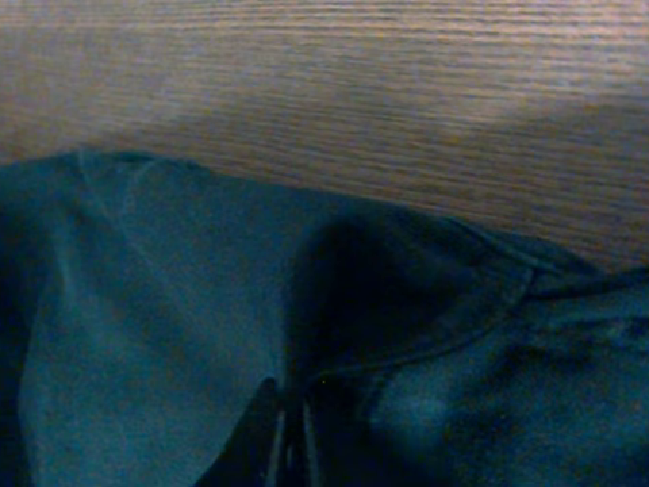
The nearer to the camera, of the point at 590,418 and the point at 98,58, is the point at 590,418.
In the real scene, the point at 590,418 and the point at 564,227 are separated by five centimetres, point to point.
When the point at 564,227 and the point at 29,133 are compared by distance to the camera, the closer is the point at 564,227.
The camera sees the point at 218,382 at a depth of seventeen centimetres.
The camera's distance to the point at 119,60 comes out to eighteen centimetres.
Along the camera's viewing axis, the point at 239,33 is sixteen centimetres out.
